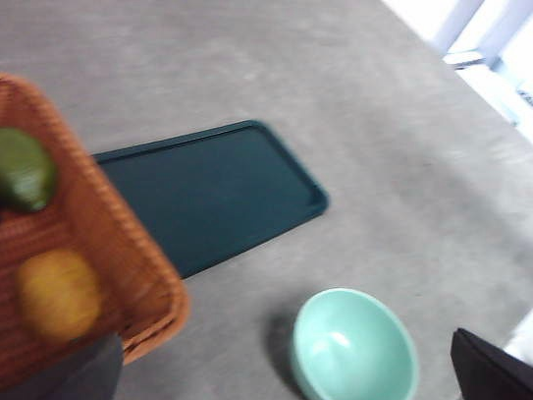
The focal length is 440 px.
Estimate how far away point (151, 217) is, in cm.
45.2
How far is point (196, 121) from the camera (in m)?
0.565
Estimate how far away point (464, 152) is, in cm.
78.9
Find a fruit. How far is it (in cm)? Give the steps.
Location: (60, 292)
Edges: (46, 253), (74, 338)
Size in pixels = √((74 − 46)² + (338 − 253)²) = 89 px
Real size ≈ 6.6 cm
Distance from the camera = focal length × real size ÷ size in pixels = 440 × 6.6 ÷ 89 = 32.6 cm
